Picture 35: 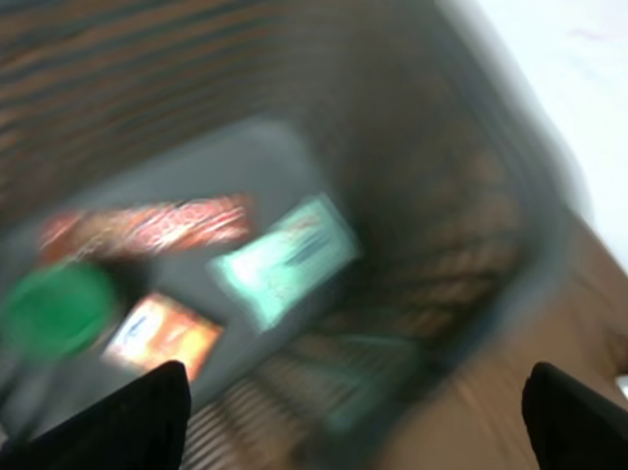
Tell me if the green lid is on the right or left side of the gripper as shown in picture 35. left
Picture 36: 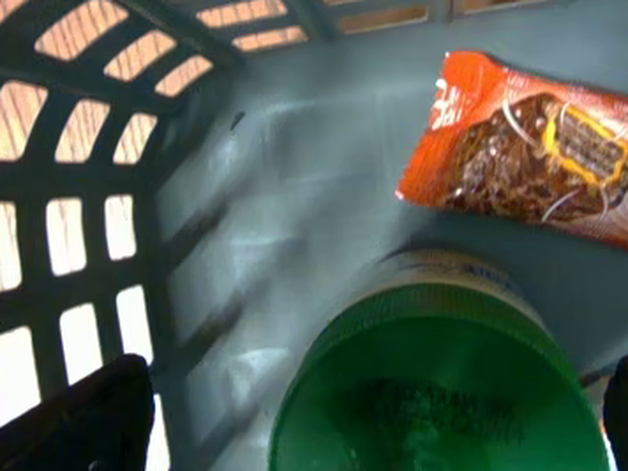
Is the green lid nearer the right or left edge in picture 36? right
